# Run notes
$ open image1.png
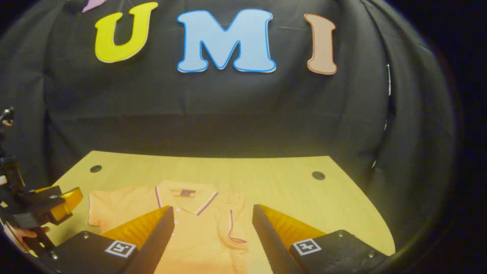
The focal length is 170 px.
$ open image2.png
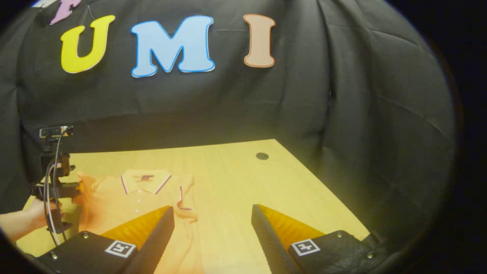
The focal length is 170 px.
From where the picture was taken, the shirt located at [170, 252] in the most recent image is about 24.5 centimetres away.
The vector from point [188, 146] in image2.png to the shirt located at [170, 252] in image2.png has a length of 53.8 centimetres.
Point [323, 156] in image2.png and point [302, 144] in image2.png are 13.8 centimetres apart.
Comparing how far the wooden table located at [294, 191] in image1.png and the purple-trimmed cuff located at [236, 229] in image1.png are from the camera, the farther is the wooden table.
